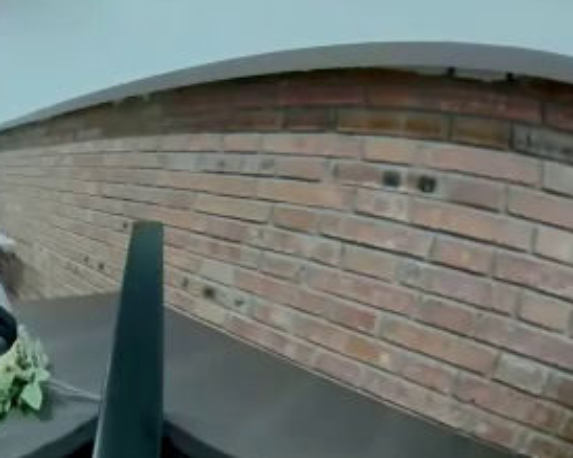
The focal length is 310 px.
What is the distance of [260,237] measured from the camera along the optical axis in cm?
80.4

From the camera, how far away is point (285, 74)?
0.796 metres

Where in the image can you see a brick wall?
(475, 258)

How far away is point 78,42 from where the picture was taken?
0.972 meters

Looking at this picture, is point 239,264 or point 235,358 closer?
point 235,358

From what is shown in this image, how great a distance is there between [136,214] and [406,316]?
32.66 inches

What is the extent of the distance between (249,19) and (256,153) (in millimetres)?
321

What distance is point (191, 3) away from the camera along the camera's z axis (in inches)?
29.89

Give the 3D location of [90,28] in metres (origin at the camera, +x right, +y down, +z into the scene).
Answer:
(-0.654, -0.806, 0.943)

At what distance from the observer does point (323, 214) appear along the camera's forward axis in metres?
0.752

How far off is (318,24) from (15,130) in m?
1.916

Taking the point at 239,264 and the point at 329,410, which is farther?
the point at 239,264

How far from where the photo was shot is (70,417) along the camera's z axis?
305 millimetres

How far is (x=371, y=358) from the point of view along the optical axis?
0.683 metres

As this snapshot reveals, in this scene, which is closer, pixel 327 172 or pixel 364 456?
pixel 364 456

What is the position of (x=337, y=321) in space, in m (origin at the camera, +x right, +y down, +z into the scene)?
(0.118, 0.196, 0.718)

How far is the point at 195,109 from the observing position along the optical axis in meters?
0.903

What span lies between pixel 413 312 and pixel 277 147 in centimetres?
47.4
